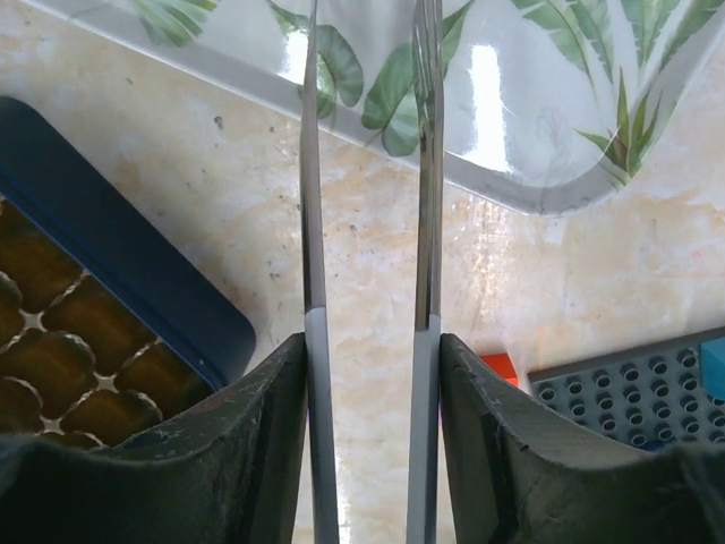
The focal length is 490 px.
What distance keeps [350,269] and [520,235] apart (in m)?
0.093

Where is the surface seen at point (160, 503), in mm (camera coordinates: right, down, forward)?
(-20, 23, 49)

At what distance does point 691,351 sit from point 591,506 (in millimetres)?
274

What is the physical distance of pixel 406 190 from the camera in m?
0.250

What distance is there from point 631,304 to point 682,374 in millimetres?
53

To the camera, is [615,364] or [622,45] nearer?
[622,45]

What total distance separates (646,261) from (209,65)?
0.242 metres

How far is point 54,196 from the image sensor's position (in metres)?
0.215

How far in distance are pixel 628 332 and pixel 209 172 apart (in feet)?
0.812

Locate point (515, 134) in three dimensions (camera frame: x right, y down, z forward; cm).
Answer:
(7.4, -6.6, 23.2)

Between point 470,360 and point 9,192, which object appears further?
point 9,192

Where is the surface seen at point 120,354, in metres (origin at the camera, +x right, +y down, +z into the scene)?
(-0.119, 0.040, 0.246)

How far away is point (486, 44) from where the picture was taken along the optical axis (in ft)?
0.713

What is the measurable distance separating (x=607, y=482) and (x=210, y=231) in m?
0.248

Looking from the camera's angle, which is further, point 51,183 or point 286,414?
point 51,183

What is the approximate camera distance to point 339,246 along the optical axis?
0.866ft

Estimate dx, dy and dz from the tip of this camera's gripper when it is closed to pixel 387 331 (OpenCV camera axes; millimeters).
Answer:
(11, 13, 133)

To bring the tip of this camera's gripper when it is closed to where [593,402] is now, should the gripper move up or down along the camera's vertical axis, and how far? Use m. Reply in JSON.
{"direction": "down", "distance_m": 0.056}

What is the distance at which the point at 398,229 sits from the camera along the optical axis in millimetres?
258

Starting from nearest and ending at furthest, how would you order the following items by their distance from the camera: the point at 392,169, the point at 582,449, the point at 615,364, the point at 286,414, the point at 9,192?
the point at 582,449
the point at 286,414
the point at 9,192
the point at 392,169
the point at 615,364

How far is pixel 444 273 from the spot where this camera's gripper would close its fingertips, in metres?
0.126

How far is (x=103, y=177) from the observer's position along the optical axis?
0.841 ft

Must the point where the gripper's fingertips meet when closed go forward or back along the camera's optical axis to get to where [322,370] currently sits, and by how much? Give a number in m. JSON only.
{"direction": "back", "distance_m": 0.023}

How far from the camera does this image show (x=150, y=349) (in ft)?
0.807

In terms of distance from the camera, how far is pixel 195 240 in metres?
0.267

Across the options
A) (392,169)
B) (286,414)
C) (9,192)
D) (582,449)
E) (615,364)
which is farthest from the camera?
(615,364)

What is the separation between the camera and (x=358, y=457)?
317mm
